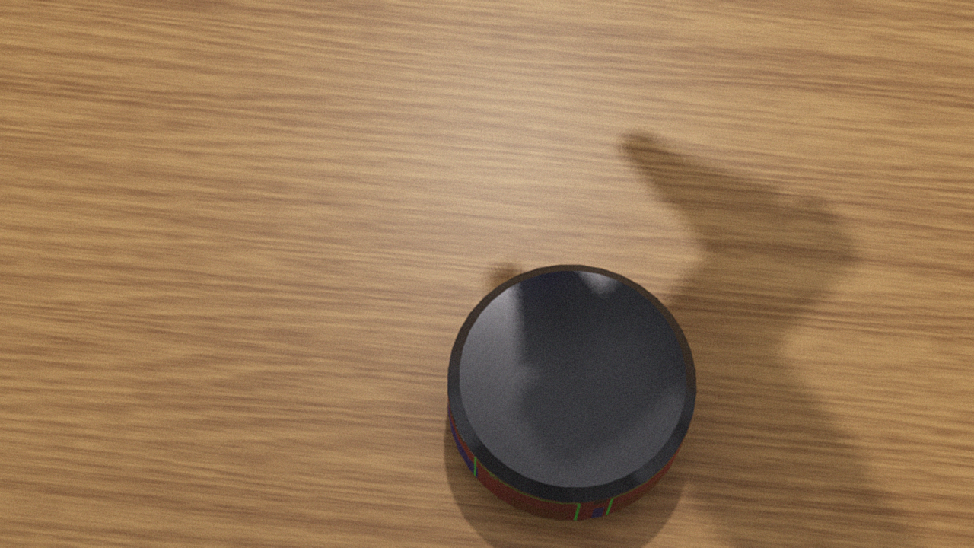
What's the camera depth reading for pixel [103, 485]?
59.6 centimeters
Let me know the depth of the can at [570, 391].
57.4 centimeters
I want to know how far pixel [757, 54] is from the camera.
66.1 centimeters
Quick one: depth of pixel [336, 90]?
65.3 centimeters
